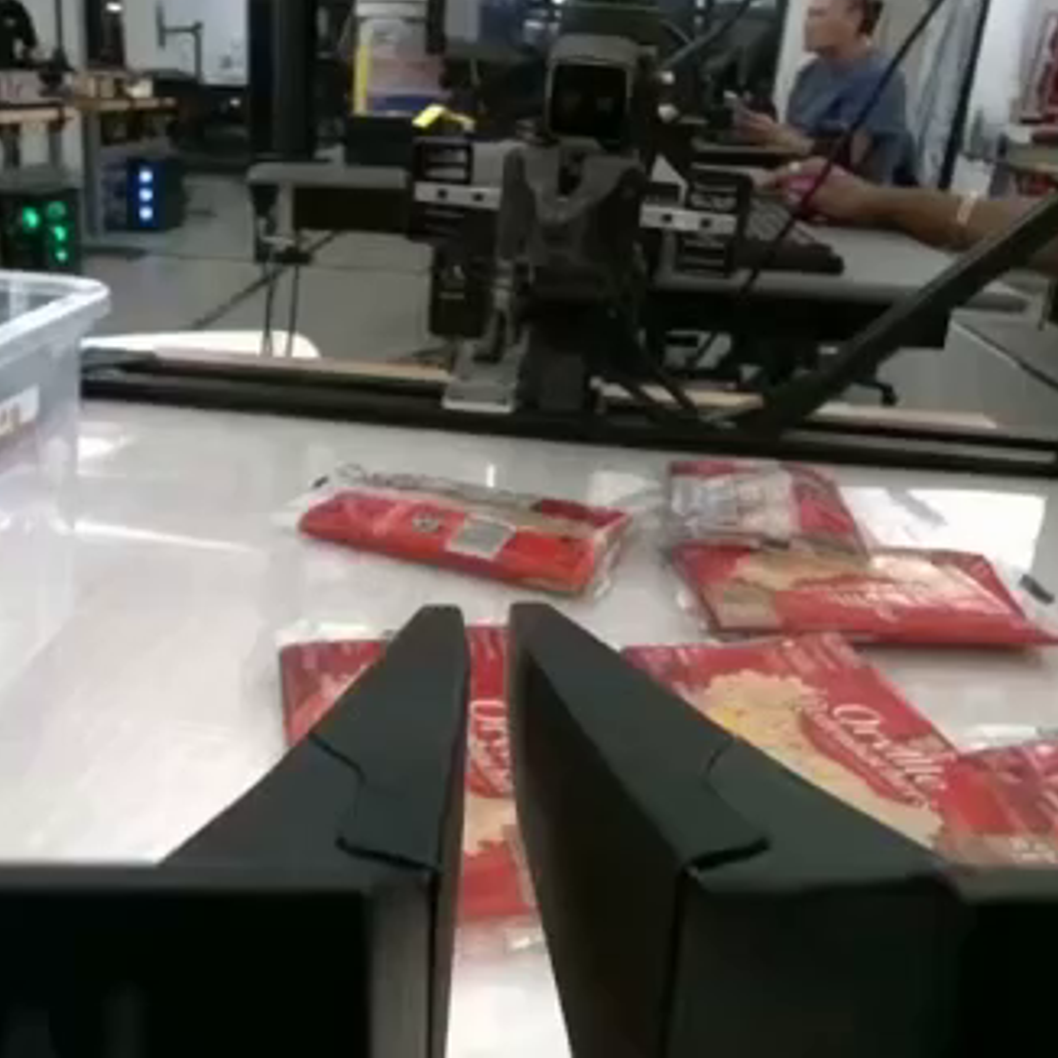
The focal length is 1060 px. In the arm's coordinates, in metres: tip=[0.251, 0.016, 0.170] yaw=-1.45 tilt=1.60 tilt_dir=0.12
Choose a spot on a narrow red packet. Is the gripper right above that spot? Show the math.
Narrow red packet: pixel (326, 663)
Spot straight below the gripper: below the image
Gap right in the image: about -0.034 m
Gap up in the image: about 0.289 m
Image right, in the arm's axes = (cos(yaw), sin(yaw)) = (cos(-1.45), sin(-1.45)) = (0.121, -0.993)
Image up, in the arm's axes = (-sin(yaw), cos(yaw)) = (0.993, 0.121)
Move = gap right * image right + gap up * image up = -0.034 * (0.121, -0.993) + 0.289 * (0.993, 0.121) = (0.283, 0.069) m
Target = tip + move = (0.251, 0.016) + (0.283, 0.069) = (0.534, 0.085) m
Distance to move = sqrt(0.283^2 + 0.069^2) = 0.291 m
Lined up (within 0.02 m)? 0.291 >= 0.02, so no
